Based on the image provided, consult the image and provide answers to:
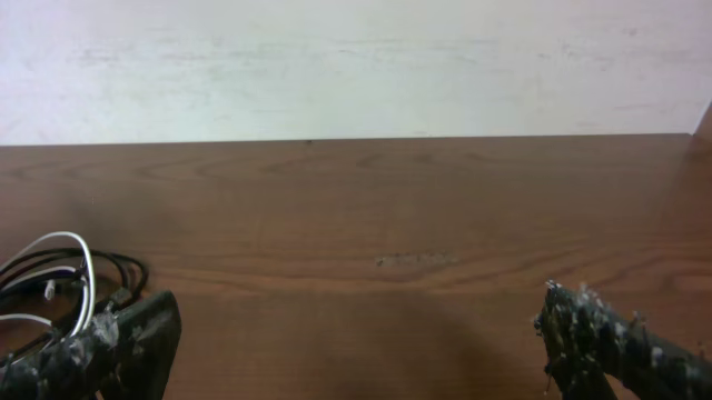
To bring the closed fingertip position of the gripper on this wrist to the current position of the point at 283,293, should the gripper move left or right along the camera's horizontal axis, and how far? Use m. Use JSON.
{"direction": "left", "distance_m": 0.063}

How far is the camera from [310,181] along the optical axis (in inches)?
19.57

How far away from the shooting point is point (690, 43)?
0.534m

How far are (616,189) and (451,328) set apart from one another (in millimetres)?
338

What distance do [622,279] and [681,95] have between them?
1.451 ft

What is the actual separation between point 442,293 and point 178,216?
0.319m

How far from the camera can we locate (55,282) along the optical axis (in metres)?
0.326

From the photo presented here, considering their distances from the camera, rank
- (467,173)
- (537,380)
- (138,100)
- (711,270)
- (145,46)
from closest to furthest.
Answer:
(537,380) → (711,270) → (467,173) → (145,46) → (138,100)

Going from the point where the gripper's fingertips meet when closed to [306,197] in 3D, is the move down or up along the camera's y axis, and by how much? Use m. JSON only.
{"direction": "up", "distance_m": 0.036}

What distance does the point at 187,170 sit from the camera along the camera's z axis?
1.755 ft

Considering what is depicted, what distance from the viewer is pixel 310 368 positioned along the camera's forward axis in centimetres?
26.4

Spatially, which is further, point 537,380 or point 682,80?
point 682,80

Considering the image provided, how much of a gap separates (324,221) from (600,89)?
49.6cm

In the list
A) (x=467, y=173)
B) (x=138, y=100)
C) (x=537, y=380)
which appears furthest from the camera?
(x=138, y=100)

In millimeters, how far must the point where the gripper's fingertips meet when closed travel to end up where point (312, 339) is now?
208

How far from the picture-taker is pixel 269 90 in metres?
0.577

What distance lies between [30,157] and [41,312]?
1.365 ft

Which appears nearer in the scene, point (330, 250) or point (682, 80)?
point (330, 250)

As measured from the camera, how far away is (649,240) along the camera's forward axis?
0.375 meters

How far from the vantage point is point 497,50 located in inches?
21.33

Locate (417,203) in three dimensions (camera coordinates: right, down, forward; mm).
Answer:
(80, 7, 445)

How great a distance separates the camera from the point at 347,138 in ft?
2.029

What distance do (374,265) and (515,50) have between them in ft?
1.347

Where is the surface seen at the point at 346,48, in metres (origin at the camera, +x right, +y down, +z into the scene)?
(-0.009, -0.226, 0.542)

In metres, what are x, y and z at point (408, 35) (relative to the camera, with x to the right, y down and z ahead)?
(0.083, -0.242, 0.532)

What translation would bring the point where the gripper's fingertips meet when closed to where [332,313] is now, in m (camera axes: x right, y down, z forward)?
(-0.017, 0.063, 0.211)

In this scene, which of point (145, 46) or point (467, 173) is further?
point (145, 46)
